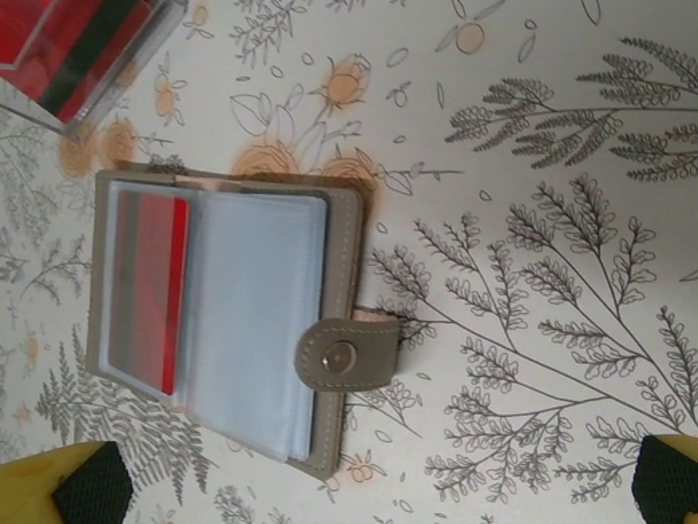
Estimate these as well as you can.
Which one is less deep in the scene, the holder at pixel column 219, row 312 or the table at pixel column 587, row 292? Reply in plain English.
From the camera's viewpoint, the closer of the holder at pixel column 219, row 312 and the table at pixel column 587, row 292 is the table.
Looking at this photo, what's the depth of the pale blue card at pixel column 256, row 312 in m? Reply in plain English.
The pale blue card at pixel column 256, row 312 sits 0.193 m from the camera.
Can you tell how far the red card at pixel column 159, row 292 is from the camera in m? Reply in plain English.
The camera sees the red card at pixel column 159, row 292 at a depth of 0.232 m.
